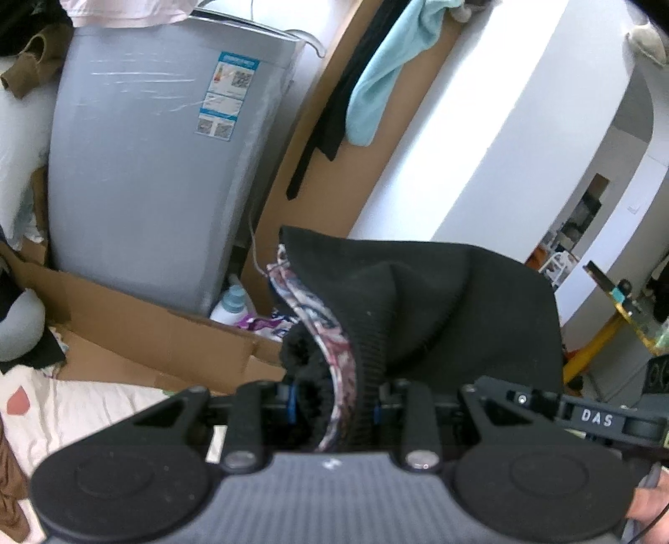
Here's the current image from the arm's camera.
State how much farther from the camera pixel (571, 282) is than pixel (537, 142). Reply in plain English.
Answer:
Along the optical axis, pixel (571, 282) is offset behind pixel (537, 142) by 132.1 cm.
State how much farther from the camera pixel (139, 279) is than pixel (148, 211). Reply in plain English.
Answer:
Along the optical axis, pixel (139, 279) is offset behind pixel (148, 211) by 9.0 cm.
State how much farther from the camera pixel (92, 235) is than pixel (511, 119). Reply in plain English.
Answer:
Along the optical axis, pixel (92, 235) is offset behind pixel (511, 119) by 13.9 cm.
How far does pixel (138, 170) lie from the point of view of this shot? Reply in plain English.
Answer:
The camera sees pixel (138, 170) at a depth of 44.3 cm.
